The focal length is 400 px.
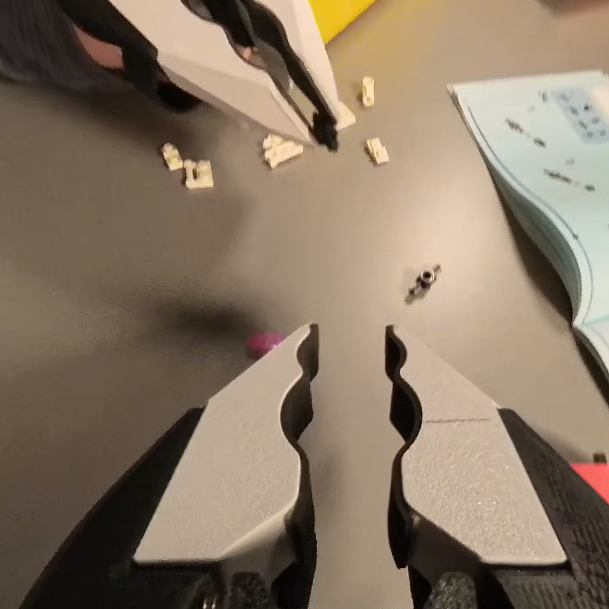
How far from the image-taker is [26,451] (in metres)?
0.17

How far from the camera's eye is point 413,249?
225 millimetres

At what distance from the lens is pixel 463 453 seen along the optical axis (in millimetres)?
75

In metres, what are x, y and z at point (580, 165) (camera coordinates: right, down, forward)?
(0.174, -0.086, 0.249)

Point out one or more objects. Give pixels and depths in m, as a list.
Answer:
- grey table (27, 299): 0.213 m

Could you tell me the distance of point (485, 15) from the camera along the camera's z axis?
342 millimetres

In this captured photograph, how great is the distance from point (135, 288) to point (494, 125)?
9.62 inches

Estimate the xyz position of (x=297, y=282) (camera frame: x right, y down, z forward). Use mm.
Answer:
(-2, -10, 215)

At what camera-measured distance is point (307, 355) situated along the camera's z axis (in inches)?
4.77

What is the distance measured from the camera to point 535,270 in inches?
8.52

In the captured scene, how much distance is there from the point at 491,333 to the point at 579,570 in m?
0.16

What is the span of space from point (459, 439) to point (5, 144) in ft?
0.97

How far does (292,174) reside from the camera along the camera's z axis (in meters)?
0.26

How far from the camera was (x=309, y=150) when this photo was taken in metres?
0.27
